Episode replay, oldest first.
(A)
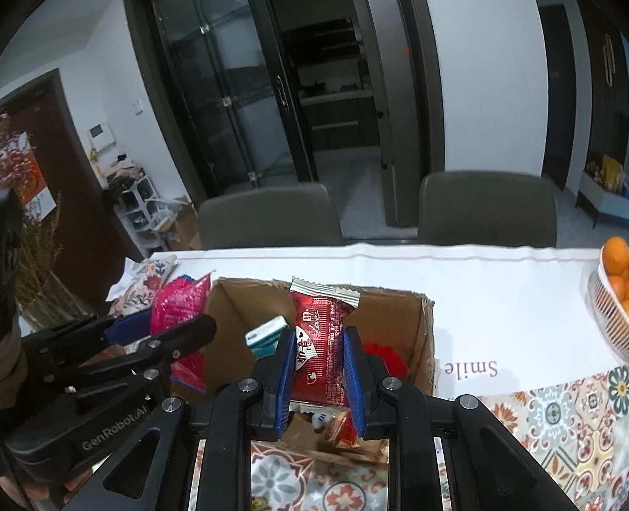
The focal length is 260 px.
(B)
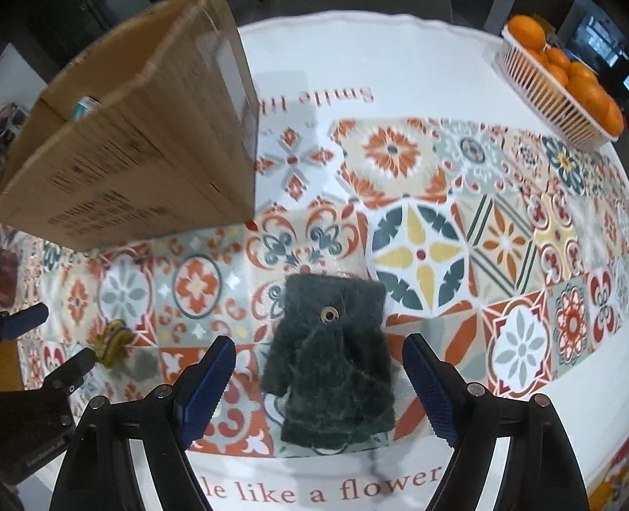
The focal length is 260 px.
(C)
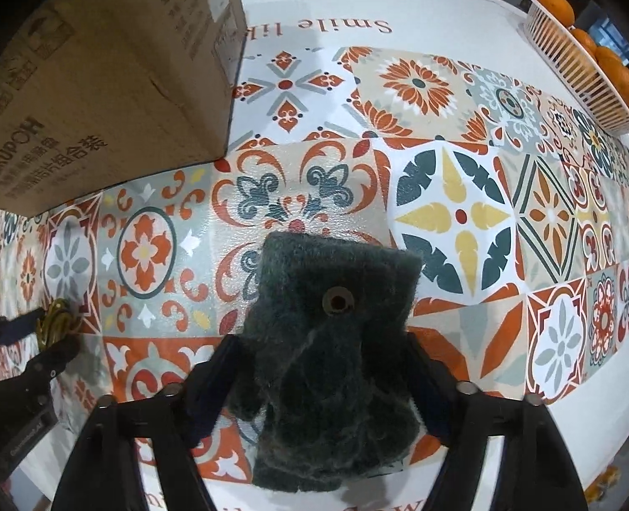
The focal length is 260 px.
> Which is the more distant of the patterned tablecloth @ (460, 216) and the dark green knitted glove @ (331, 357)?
the patterned tablecloth
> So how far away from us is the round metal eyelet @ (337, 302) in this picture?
81 mm
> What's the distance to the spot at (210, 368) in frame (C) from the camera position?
79 mm
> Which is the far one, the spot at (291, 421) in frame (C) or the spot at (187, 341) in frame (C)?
the spot at (187, 341) in frame (C)
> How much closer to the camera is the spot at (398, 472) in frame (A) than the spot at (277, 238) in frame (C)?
52 mm
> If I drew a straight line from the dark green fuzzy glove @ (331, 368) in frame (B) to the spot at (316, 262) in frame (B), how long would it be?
87 mm
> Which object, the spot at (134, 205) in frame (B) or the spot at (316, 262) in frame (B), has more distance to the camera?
the spot at (316, 262) in frame (B)
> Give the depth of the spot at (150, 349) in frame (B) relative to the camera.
184 mm
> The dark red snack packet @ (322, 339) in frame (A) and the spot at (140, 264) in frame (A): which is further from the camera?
the spot at (140, 264) in frame (A)
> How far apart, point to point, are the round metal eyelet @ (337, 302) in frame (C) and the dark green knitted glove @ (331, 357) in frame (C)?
19 mm
